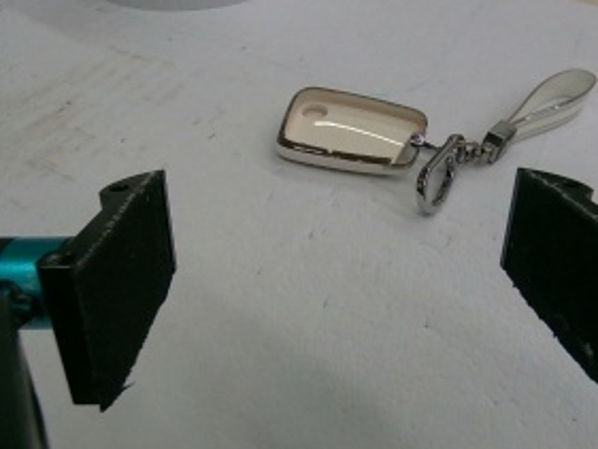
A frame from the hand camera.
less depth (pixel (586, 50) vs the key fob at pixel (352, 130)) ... The key fob at pixel (352, 130).
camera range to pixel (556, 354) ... 16.1 cm.
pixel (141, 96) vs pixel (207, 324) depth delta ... 8.9 cm.
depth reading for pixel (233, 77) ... 27.0 cm.
